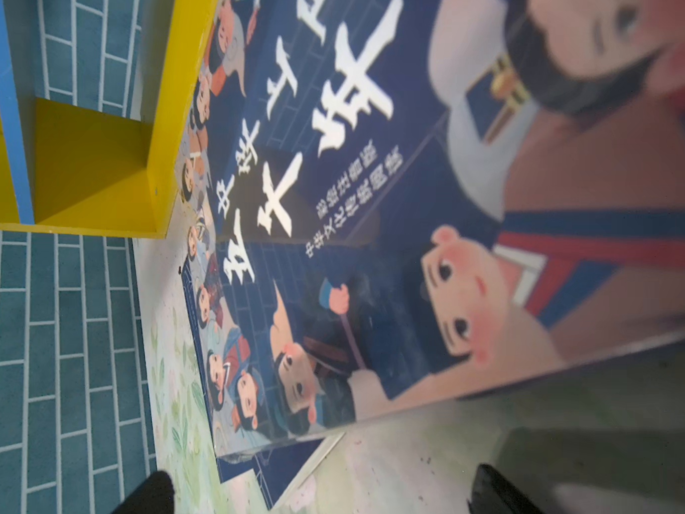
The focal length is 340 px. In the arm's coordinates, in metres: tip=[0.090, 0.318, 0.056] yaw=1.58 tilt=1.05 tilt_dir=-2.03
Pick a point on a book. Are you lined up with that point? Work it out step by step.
Book: at (479, 177)
Where the gripper would land, going straight down: (423, 438)
Gap right in the picture ≈ 0.042 m
Gap up in the picture ≈ 0.071 m
Picture right, in the arm's axes = (cos(yaw), sin(yaw)) = (cos(1.58), sin(1.58)) = (-0.009, 1.000)
Picture up, in the arm's axes = (-sin(yaw), cos(yaw)) = (-1.000, -0.009)
Move = gap right * picture right + gap up * picture up = 0.042 * (-0.009, 1.000) + 0.071 * (-1.000, -0.009) = (-0.071, 0.041) m
New position = tip + move = (0.090, 0.318) + (-0.071, 0.041) = (0.019, 0.359) m
Length of the move = sqrt((-0.071)^2 + 0.041^2) = 0.082 m
Lined up (within 0.02 m)? 0.082 >= 0.02, so no
